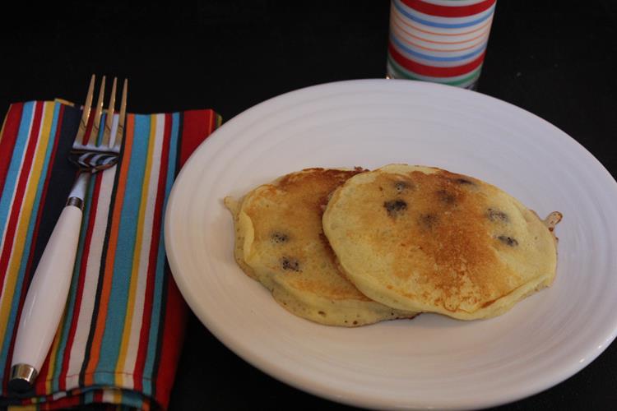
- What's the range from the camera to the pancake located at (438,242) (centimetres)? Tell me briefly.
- 59.3 cm.
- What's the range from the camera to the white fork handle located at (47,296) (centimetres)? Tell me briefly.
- 59.1 cm.
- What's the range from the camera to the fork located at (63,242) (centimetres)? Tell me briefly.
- 62.2 cm.
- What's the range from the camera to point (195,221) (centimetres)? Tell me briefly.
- 62.7 cm.
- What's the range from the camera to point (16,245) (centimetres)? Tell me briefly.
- 64.7 cm.
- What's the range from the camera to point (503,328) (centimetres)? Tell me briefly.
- 58.6 cm.
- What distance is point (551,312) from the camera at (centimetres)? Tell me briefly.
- Estimated at 59.1 cm.
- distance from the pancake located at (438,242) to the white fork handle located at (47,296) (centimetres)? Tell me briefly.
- Around 21.6 cm, point to point.
